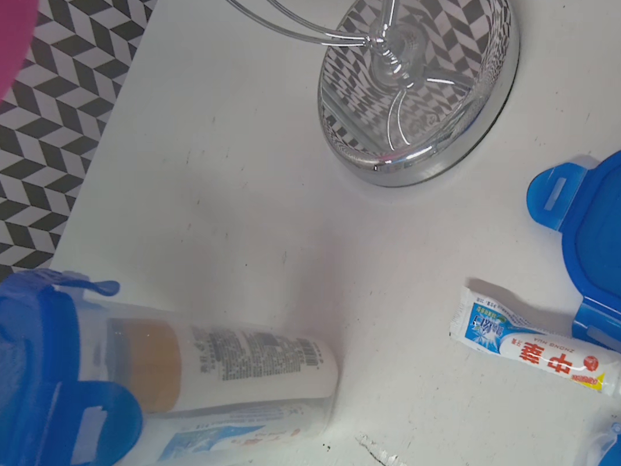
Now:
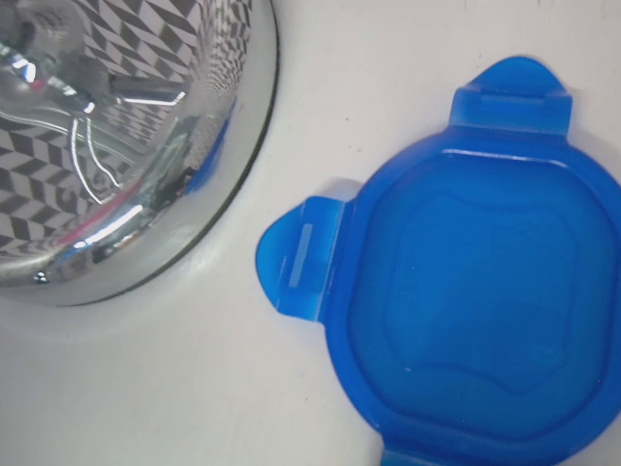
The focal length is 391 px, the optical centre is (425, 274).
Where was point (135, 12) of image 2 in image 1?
[443, 33]
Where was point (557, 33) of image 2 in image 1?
out of view
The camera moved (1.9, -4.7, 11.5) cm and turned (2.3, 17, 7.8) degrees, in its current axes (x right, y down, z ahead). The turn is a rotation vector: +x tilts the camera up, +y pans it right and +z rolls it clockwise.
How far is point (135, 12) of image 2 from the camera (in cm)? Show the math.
In image 1: (443, 33)
Lens distortion: small, but non-square pixels can throw off triangulation
Estimated depth ≈ 13.8 cm
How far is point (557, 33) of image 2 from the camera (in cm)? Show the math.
In image 1: out of view, so can't triangulate
Estimated depth ≈ 12.6 cm
